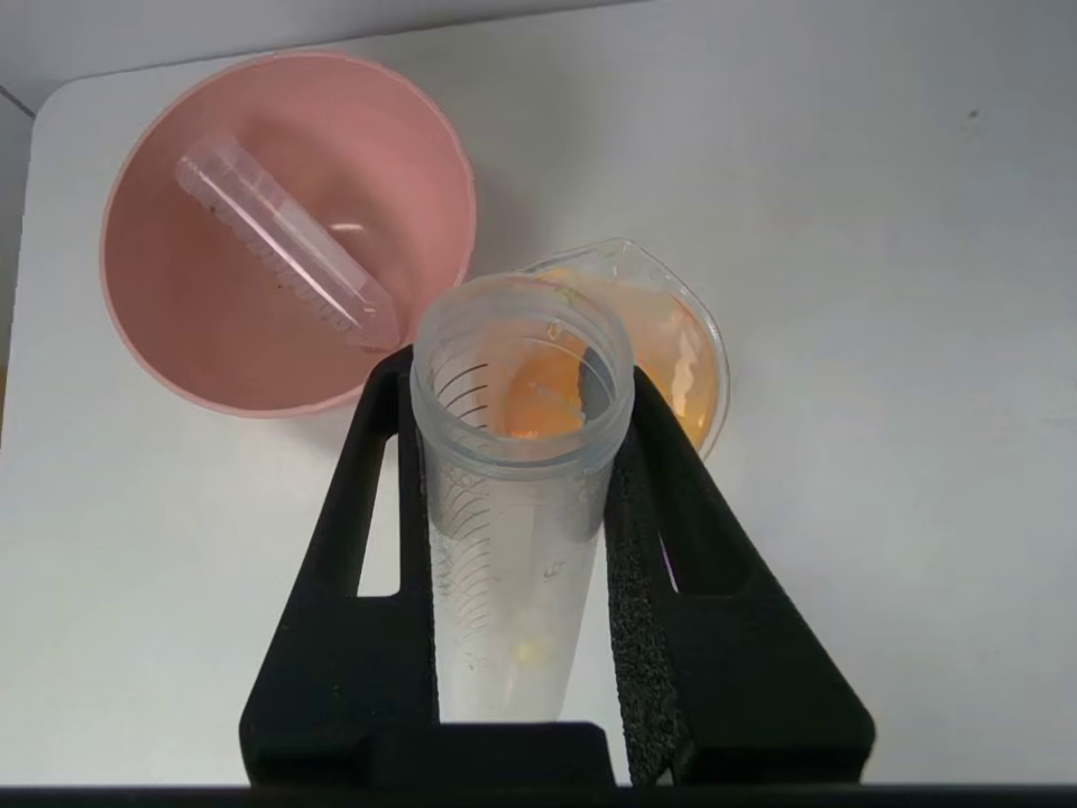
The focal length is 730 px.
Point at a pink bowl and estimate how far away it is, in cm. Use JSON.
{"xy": [331, 119], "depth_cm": 31.4}
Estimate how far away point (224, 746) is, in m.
0.317
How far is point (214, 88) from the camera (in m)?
0.294
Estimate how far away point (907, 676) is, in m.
0.281
